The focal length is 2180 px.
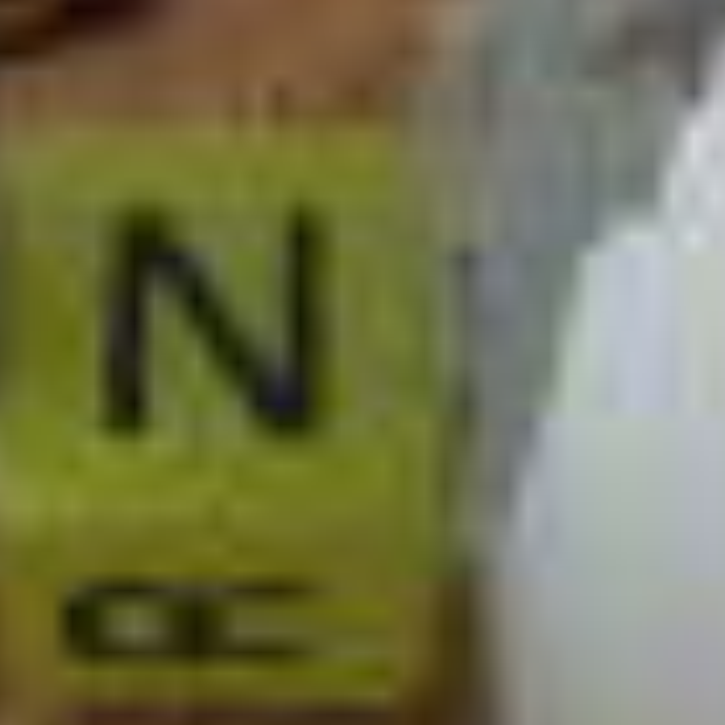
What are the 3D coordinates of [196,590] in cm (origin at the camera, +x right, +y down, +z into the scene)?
(-1.4, 1.9, 18.4)

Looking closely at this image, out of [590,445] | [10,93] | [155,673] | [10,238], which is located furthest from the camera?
[10,93]

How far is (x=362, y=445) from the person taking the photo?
17.4cm

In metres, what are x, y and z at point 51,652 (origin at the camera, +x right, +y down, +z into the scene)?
(-0.029, 0.027, 0.198)

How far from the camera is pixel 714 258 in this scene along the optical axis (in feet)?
0.76

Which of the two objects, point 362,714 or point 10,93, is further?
point 10,93

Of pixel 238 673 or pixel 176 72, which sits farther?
pixel 176 72

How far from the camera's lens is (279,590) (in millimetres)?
184

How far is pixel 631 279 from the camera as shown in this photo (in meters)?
0.23

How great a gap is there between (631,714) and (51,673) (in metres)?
0.06

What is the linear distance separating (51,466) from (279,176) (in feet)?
0.10

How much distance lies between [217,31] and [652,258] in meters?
0.06

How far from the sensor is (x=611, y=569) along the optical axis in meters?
0.21

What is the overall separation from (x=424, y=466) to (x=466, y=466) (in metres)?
0.01

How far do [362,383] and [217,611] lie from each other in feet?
0.09

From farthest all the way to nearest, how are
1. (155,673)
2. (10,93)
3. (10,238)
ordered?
(10,93) > (155,673) > (10,238)

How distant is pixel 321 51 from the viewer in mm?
250

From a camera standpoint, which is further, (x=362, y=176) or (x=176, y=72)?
(x=176, y=72)

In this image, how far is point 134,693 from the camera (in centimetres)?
20.0

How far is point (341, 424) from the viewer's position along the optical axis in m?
0.17

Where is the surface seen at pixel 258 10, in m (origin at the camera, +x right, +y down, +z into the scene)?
(-0.012, -0.041, 0.253)

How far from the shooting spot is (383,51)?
0.820ft

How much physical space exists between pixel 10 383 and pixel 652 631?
7.0 centimetres
